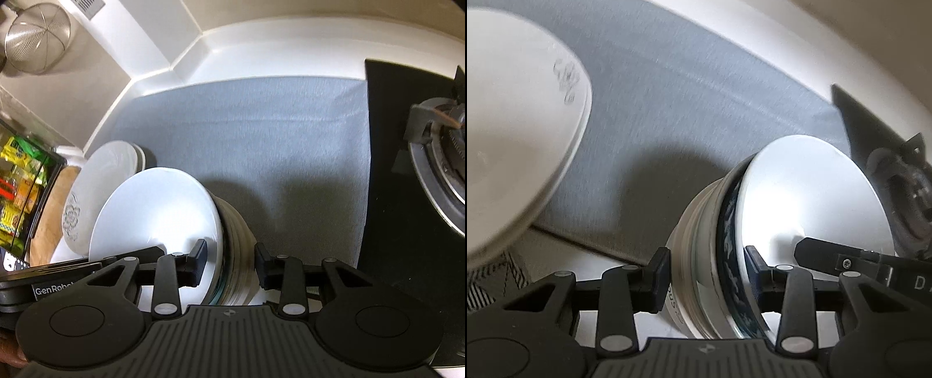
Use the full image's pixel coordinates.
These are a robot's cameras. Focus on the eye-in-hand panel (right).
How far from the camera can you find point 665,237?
9.28 inches

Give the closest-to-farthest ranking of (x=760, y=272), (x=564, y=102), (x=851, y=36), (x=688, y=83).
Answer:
(x=760, y=272) < (x=564, y=102) < (x=688, y=83) < (x=851, y=36)

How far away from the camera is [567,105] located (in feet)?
0.664

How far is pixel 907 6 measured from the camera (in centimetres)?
37.2

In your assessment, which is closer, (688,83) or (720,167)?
(720,167)

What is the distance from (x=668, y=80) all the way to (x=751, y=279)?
0.245m

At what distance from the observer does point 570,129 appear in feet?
0.630

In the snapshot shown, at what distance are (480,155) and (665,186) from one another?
0.151 metres

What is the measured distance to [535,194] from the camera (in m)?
0.164

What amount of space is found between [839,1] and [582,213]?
0.508 metres

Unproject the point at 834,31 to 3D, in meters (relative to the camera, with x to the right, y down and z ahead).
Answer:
(0.238, -0.278, 0.457)

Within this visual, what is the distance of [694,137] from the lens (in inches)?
11.31

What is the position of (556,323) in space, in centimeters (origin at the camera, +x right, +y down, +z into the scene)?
(-3.6, 3.3, 6.5)

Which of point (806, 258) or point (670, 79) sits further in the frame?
point (670, 79)

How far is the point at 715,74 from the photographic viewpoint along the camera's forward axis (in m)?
0.336

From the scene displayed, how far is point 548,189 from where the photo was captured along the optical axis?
0.577 feet

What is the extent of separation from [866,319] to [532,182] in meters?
0.181
